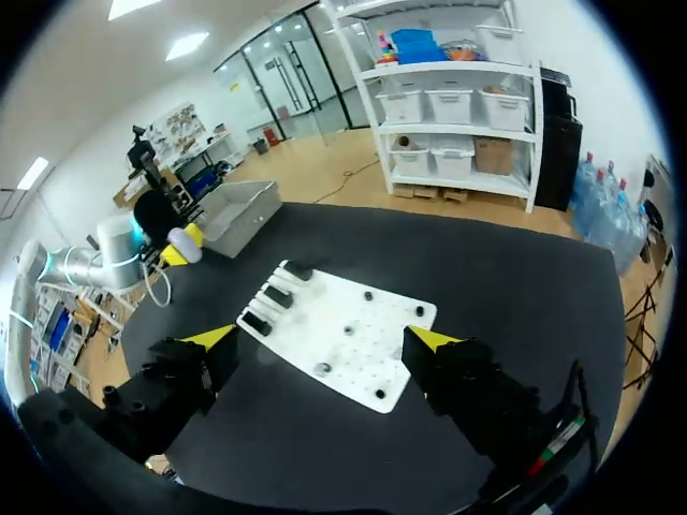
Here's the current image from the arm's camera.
Which has the lower depth value, the point at (172, 115) or the board at (344, 333)?
The board at (344, 333)
What is the depth value of the point at (251, 158)?
418.4 cm
What's the z-distance of the point at (339, 335) from the camera?
30.0 cm
does the point at (433, 147) sit closer to the lens than the point at (491, 300) does
Yes or no?
No
